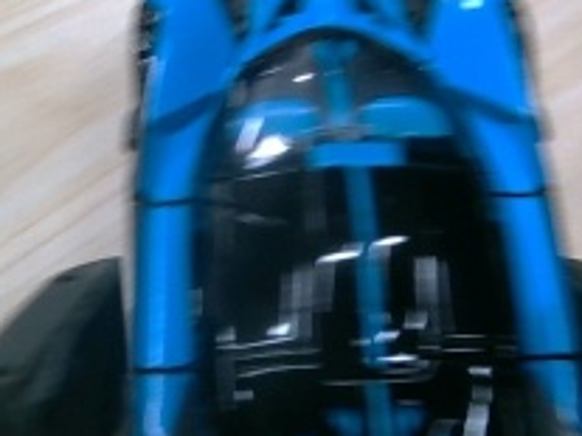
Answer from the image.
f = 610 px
camera to the glossy blue-and-black toy car seen at <352, 271> distance pls
Measure in millimetres. Roughly is fine. -> The distance between the camera and the glossy blue-and-black toy car seen at <352, 271> comes out to 77 mm.
Please verify whether the lens is less than 80 mm from point <85, 195>. Write 1 for yes and 0 for no. -> 0
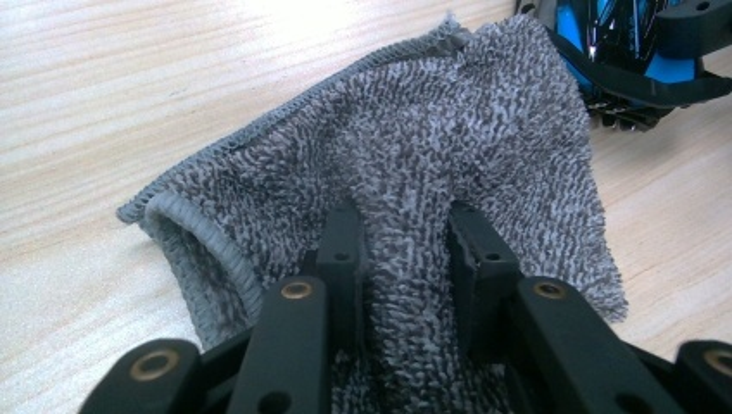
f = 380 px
camera to point <397, 388> distance pls
Measure in millimetres. Roughly is fine. -> The distance between the camera and point <397, 388> comes out to 76 mm.
Please verify whether the lens is less than 200 mm from point <612, 264>. Write 1 for yes and 0 for no. -> 1
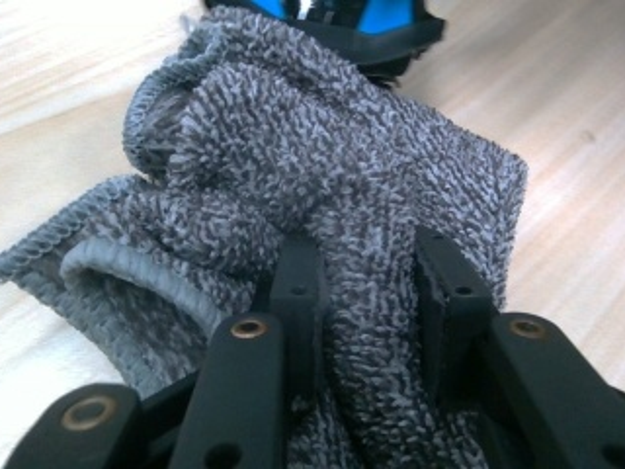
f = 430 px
camera to the cloth seen at <319, 165> distance pls
Measure in millimetres. Roughly is fine. -> The distance between the camera and the cloth seen at <319, 165> comes out to 86 mm.
Please verify whether the lens is less than 100 mm from point <500, 428>. Write 1 for yes and 0 for no. -> 1
